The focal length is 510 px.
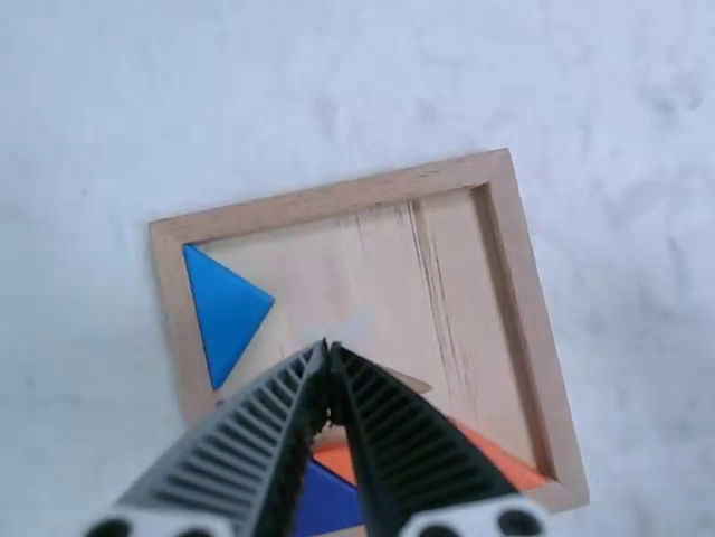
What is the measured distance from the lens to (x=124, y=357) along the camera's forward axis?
16.2cm

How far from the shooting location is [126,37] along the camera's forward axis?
6.39 inches

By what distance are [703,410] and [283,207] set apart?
5.75 inches

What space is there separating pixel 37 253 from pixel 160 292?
1.64 inches

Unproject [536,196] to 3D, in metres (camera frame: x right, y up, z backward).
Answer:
(0.060, 0.021, -0.159)

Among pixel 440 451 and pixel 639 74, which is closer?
pixel 440 451

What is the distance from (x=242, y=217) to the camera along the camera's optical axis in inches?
6.08

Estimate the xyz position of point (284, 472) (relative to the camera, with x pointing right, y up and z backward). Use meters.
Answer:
(-0.011, -0.038, -0.092)

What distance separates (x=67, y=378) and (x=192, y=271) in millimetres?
55

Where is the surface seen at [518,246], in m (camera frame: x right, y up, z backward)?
(0.053, 0.005, -0.155)

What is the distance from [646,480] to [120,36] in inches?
8.58

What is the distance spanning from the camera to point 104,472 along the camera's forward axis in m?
0.162

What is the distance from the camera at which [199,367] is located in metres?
0.155

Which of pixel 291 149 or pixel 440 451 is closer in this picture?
pixel 440 451

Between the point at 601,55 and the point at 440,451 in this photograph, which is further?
the point at 601,55

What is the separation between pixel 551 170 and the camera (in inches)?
6.26

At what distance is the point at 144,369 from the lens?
16.2cm

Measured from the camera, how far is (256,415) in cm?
10.3

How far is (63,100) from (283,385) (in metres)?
0.121

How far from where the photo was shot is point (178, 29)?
0.162m

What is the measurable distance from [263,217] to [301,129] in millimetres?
31
